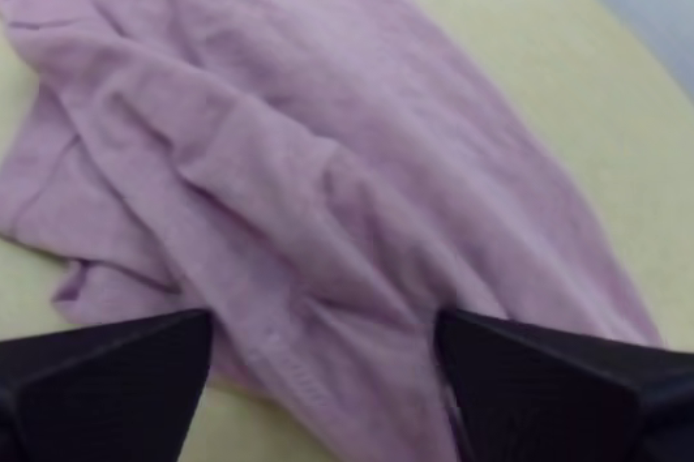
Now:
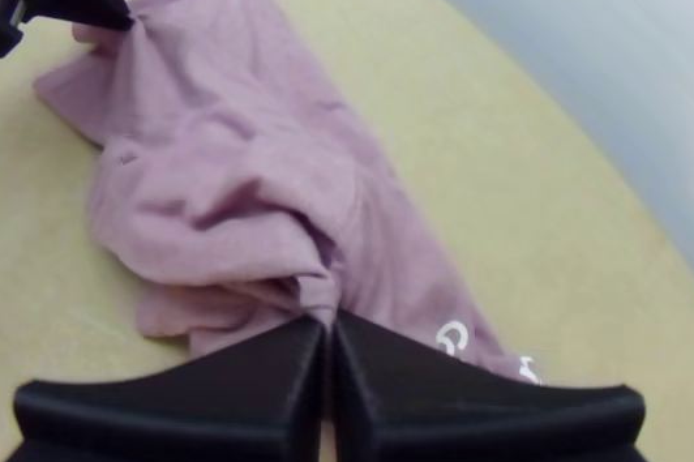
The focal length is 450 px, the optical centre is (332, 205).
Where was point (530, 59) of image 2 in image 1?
[612, 5]
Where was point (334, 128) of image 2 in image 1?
[402, 65]
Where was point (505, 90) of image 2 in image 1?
[602, 36]
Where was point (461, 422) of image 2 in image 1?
on the gripper
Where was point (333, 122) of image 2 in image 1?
[399, 56]
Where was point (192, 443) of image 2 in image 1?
on the gripper
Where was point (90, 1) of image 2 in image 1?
out of view
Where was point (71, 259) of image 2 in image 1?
[0, 270]
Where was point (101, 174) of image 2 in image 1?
[40, 138]
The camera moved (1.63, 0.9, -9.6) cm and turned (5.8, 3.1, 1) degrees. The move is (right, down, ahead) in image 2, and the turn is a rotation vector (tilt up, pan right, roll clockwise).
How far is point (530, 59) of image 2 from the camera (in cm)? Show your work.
In image 1: (612, 5)
Lens distortion: too large to triangulate
Depth by eye ≈ 46.5 cm
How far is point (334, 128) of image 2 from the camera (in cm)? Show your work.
In image 1: (402, 65)
Lens distortion: small
Without the rotation = (402, 65) rotated by (-5.8, -3.1, -1) degrees = (374, 113)
Shift in x = 374 - 334 = 40 px
Pixels from centre = 374 - 332 = 42 px
Depth = (focal length × move right - pixels from centre × move ahead) / shift = (450 × 1.63 - 42 × (-9.6)) / 40 = (733.5 - (-403.2)) / 40 = 1136.7 / 40 = 28.4 cm
